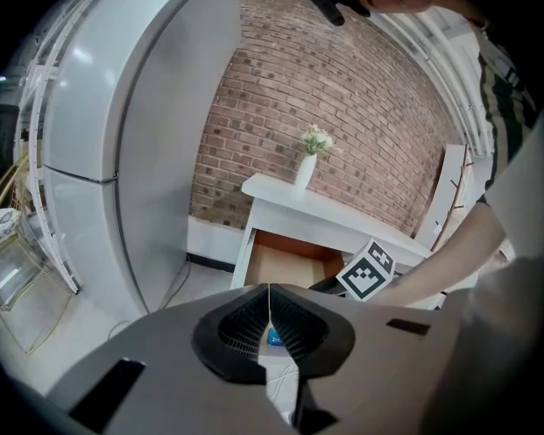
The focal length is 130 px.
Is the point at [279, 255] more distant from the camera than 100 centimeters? No.
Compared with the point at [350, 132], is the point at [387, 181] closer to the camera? No.
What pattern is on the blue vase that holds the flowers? The vase is white, not blue
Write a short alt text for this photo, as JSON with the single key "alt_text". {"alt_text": "Wide-angle view past a black gripper toward an open drawer, a vase of flowers and a brick wall"}
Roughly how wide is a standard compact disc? A standard compact disc is 12 centimetres in diameter.
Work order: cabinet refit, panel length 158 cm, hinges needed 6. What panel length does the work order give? The work order gives a panel length of 158 cm.
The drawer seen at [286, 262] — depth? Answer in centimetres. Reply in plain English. Estimated at 44 centimeters.
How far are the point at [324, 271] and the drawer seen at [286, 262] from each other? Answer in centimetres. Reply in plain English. roughly 16 centimeters
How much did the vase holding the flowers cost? Can't tell from the photo
